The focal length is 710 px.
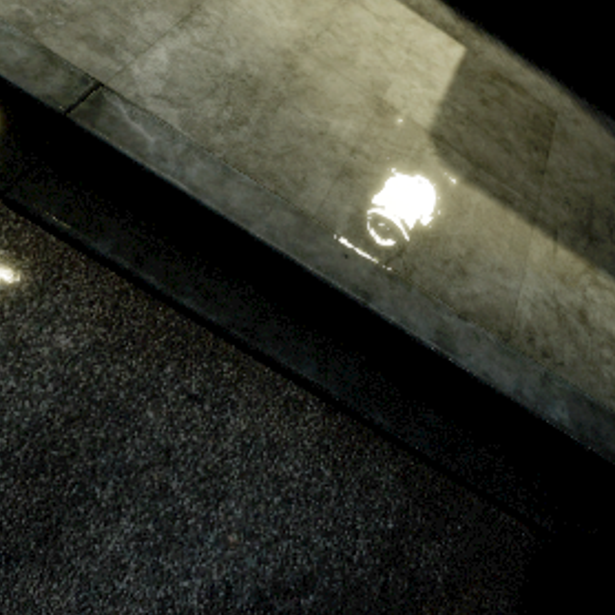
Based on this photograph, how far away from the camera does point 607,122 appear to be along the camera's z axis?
5632mm

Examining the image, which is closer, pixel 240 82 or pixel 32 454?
pixel 32 454

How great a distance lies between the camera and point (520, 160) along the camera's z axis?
478cm

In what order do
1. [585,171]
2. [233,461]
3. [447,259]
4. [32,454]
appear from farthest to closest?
[585,171], [447,259], [233,461], [32,454]

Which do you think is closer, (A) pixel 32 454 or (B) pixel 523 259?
(A) pixel 32 454

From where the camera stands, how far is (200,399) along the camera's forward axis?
320 cm

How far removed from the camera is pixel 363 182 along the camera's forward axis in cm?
397

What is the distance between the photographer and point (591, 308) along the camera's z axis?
4.26 meters

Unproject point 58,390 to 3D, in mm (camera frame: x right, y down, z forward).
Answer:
(-991, 317, 2967)

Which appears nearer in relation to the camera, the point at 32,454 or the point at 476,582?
the point at 32,454

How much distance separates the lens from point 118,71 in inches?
142

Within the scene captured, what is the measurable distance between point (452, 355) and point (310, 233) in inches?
36.9

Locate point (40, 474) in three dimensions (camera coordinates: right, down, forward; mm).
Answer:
(-984, 607, 2787)

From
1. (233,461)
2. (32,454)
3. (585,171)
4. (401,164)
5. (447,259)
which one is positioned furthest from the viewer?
(585,171)

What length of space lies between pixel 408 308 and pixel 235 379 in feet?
3.08

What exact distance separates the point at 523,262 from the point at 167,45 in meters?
2.43

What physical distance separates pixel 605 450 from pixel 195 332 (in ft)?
7.10

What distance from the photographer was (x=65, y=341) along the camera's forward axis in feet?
10.1

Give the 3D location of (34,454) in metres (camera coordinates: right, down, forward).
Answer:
(-1.02, 0.54, 2.81)

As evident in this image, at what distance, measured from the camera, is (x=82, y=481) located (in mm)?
2836

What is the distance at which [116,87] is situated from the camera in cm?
356

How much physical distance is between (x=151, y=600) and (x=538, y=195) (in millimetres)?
3390

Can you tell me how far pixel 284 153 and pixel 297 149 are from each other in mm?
103
